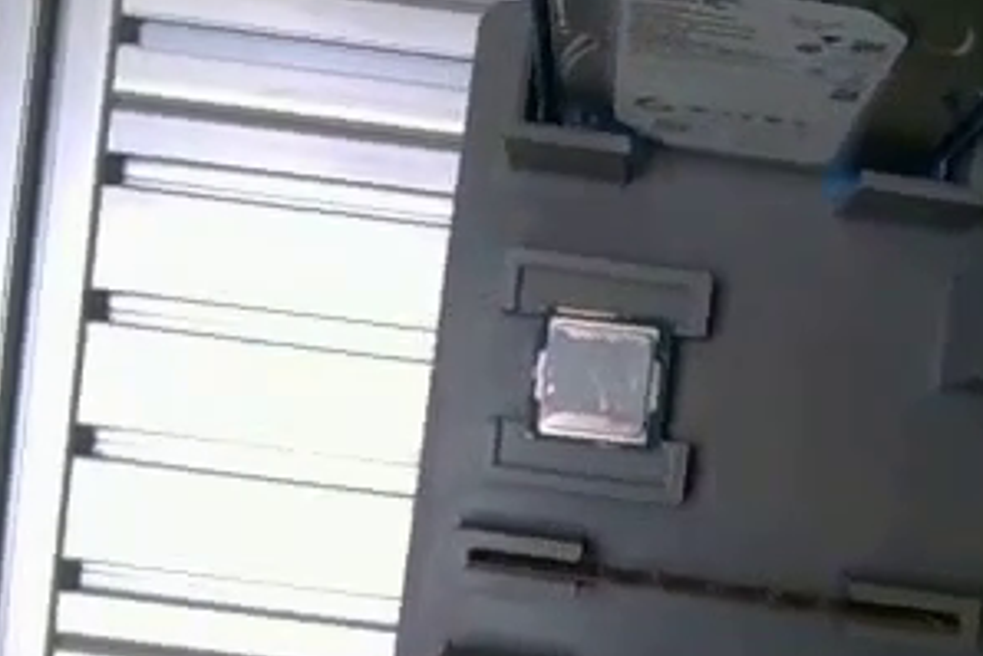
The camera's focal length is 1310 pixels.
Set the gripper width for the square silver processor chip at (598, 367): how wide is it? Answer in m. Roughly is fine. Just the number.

0.04

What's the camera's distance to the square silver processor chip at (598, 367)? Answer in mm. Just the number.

357

